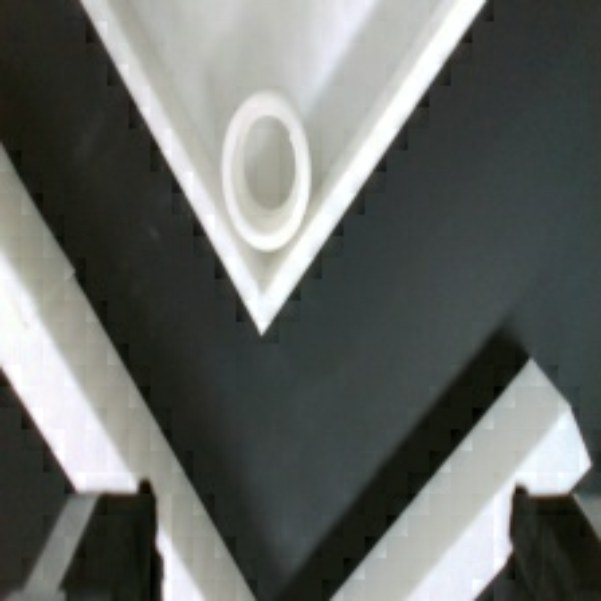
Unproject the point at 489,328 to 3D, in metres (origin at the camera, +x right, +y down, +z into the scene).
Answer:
(0.087, 0.009, 0.199)

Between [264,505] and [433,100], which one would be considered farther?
[264,505]

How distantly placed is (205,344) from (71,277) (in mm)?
59

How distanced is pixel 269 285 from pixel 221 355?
0.044 meters

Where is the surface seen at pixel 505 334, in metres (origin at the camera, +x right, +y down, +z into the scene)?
(0.094, 0.010, 0.200)

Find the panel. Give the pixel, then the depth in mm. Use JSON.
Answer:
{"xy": [162, 81], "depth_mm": 161}

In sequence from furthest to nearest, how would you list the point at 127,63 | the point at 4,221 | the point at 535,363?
1. the point at 535,363
2. the point at 4,221
3. the point at 127,63

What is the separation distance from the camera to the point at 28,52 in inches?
6.75

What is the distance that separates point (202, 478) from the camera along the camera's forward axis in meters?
0.206

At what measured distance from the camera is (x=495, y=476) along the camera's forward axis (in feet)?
0.608

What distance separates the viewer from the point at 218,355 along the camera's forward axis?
0.644 feet

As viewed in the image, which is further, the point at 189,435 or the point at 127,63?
the point at 189,435

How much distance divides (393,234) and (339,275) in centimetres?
2.6

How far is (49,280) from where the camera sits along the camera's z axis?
17.6cm

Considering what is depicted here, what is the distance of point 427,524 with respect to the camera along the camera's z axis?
0.651ft

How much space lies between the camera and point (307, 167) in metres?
0.158

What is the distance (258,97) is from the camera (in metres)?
0.151

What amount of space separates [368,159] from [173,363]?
10.4cm
